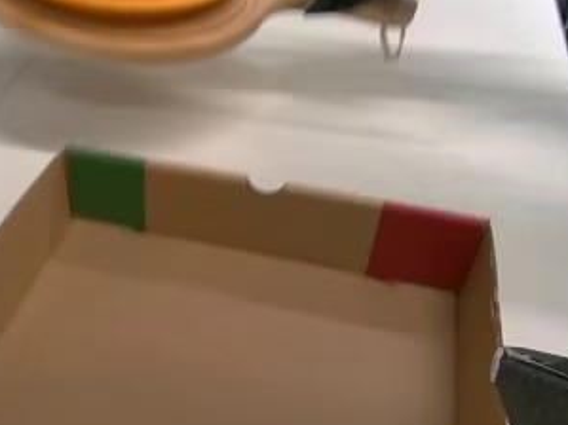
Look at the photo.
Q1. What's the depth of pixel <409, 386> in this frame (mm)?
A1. 346 mm

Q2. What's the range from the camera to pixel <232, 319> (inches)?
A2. 14.3 in

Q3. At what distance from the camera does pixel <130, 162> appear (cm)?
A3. 38.3 cm

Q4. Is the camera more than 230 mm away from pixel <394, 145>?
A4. Yes

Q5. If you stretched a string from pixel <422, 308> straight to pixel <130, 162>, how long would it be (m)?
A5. 0.166 m

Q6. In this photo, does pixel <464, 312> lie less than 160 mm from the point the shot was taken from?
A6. No

